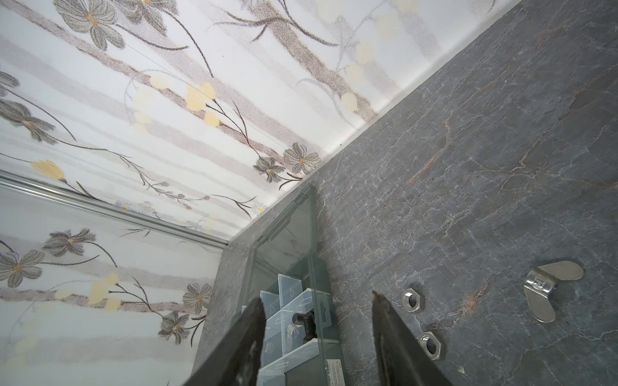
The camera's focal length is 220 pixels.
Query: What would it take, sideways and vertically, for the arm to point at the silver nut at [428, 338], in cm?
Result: Right 12.5 cm, down 16.4 cm
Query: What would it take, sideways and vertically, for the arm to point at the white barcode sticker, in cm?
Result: Right 2.6 cm, down 24.0 cm
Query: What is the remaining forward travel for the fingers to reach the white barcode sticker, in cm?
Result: About 8.9 cm
